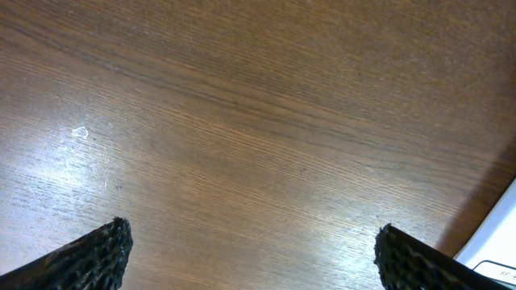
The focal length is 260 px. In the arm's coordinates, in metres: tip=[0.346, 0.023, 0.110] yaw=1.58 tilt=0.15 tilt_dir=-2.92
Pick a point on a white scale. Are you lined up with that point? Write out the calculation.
White scale: pixel (486, 254)
Going straight down, the gripper lands at: (262, 141)
Offset right in the image: about 0.184 m
Offset up in the image: about -0.086 m
Image right, in the arm's axes = (cos(yaw), sin(yaw)) = (cos(1.58), sin(1.58)) = (-0.009, 1.000)
Image up, in the arm's axes = (-sin(yaw), cos(yaw)) = (-1.000, -0.009)
Move = offset right * image right + offset up * image up = 0.184 * (-0.009, 1.000) + (-0.086) * (-1.000, -0.009) = (0.084, 0.185) m
New position = tip + move = (0.346, 0.023) + (0.084, 0.185) = (0.430, 0.208) m
Length of the move = sqrt(0.084^2 + 0.185^2) = 0.203 m
Lined up (within 0.02 m)? 0.203 >= 0.02, so no
